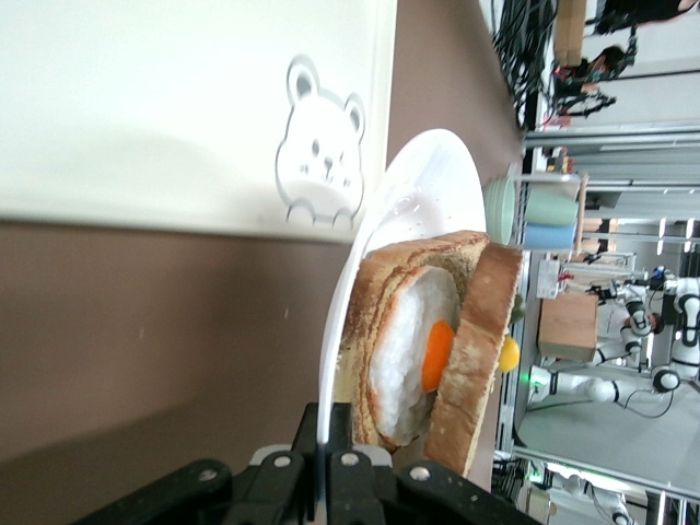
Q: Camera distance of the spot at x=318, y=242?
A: 29.6 centimetres from the camera.
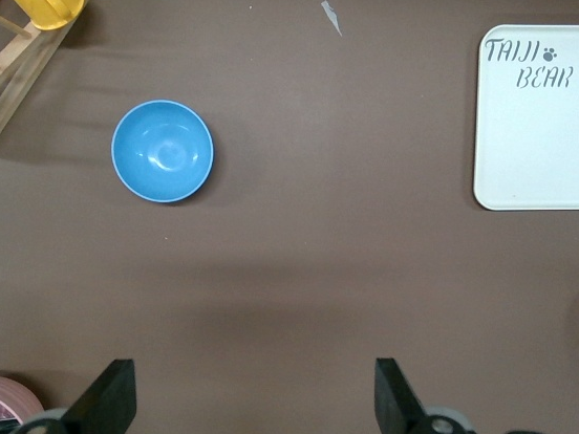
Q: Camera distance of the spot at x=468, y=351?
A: 63.1 centimetres from the camera.
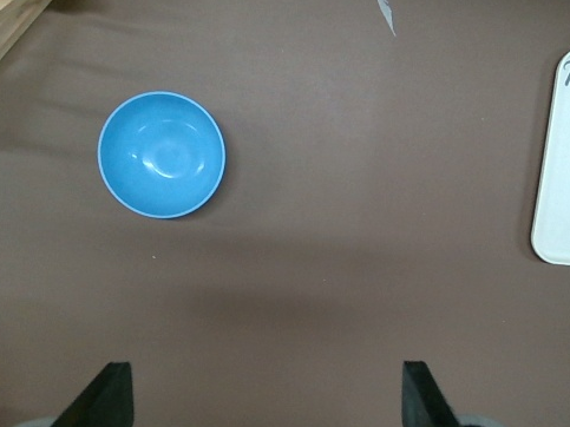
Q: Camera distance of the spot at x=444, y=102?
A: 53.3 centimetres from the camera.
